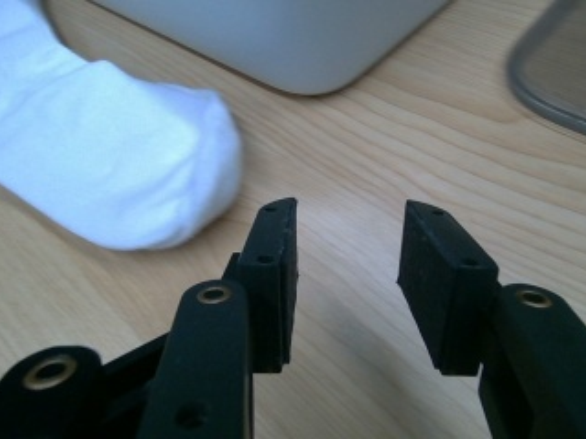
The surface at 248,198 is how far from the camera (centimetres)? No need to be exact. Maybe 17 centimetres.
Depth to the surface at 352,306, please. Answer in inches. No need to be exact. That's 5 inches.
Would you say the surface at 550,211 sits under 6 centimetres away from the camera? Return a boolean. False
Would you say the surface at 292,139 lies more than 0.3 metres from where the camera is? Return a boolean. False
